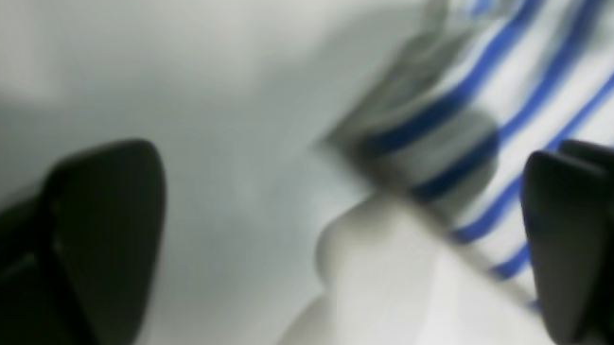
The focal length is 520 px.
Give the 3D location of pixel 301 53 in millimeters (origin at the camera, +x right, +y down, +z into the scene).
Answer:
(-1, -31, 135)

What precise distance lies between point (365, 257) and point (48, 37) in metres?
0.09

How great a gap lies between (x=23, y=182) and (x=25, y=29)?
0.03 metres

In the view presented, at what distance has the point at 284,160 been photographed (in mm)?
130

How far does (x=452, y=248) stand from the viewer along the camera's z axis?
0.452 feet

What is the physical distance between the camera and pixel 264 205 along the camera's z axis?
127mm

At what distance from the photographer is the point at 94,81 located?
0.12 m

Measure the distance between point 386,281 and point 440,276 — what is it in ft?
0.05

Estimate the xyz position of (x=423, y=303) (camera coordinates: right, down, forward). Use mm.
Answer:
(31, 35, 134)

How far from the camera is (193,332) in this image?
0.12m

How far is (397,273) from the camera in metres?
0.13

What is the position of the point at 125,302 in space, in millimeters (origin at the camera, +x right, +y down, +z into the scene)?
(-30, 22, 88)

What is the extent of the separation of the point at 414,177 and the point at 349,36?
1.65 inches

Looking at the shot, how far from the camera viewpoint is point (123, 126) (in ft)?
0.40

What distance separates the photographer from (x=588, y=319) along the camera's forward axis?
73 millimetres

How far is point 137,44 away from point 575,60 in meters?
0.13

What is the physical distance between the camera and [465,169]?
0.14 metres

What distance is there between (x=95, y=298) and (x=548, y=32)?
0.486 ft
